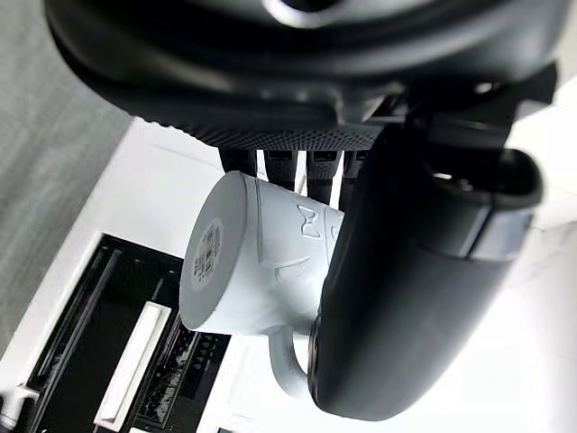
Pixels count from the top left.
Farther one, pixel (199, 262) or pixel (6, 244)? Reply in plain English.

pixel (6, 244)

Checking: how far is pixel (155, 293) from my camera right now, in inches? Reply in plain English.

Roughly 28.9 in from the viewpoint.

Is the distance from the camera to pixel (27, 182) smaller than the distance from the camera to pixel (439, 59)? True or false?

false

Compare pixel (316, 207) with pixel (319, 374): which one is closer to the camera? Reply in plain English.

Pixel (319, 374).

